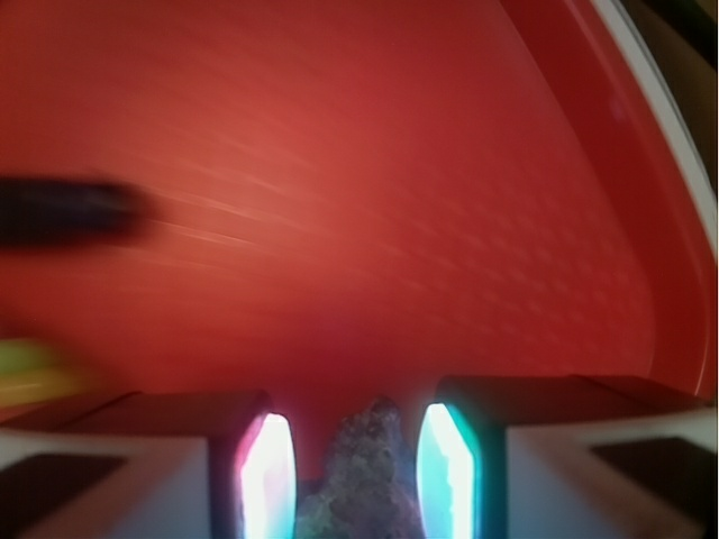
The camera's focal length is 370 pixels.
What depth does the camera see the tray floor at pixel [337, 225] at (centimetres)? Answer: about 10.8 cm
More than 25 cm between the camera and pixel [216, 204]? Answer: no
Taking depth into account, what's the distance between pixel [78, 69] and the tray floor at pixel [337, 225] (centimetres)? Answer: about 8.2 cm
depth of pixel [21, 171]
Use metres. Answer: about 0.091 m
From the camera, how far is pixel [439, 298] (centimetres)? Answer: about 11.4 cm
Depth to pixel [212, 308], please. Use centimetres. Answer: about 10.1 cm
